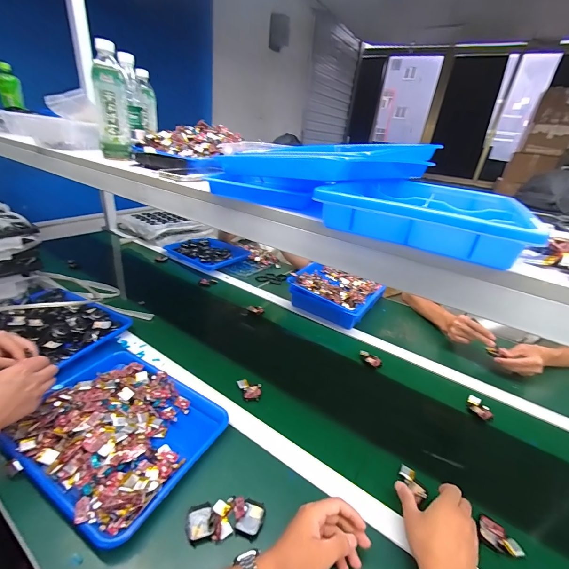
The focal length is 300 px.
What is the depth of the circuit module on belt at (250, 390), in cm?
65.5
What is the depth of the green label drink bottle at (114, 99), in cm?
64.3
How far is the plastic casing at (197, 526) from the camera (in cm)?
43.2
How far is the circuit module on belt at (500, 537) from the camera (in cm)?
45.0
